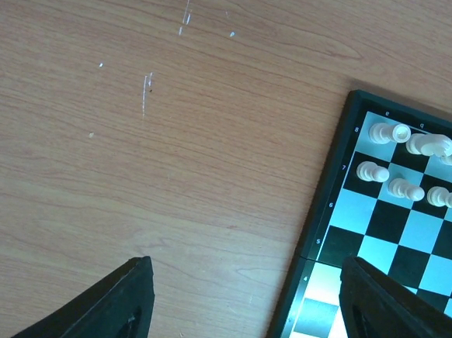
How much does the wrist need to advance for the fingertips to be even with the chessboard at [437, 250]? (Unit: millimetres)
132 millimeters.
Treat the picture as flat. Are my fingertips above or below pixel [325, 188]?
Below.
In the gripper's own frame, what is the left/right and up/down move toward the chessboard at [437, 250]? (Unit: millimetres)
162 millimeters to the right and 101 millimeters down.
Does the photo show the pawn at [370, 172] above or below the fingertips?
Above.
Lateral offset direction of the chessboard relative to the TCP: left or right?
Right.
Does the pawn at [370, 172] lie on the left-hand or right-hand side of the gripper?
Right.
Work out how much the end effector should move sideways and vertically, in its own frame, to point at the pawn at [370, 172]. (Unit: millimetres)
91 millimeters to the right and 28 millimeters down.
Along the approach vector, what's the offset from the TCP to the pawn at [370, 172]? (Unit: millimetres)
132 millimeters.
